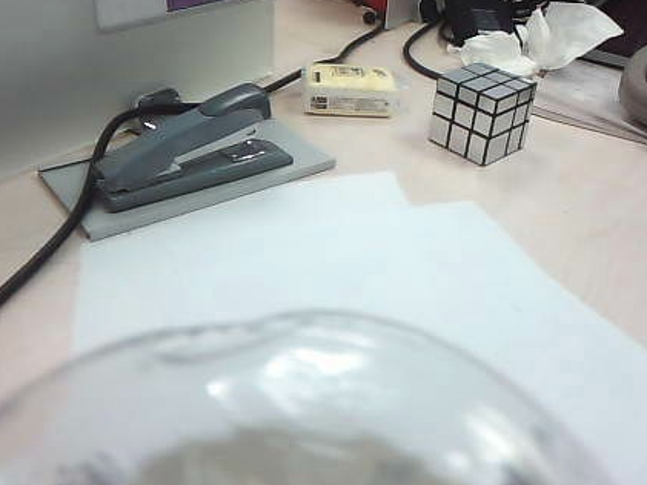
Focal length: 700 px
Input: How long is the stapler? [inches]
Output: 4.3 inches
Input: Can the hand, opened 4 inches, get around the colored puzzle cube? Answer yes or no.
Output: yes
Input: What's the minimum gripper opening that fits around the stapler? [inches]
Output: 2.0 inches
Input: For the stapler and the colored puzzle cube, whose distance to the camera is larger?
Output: the colored puzzle cube
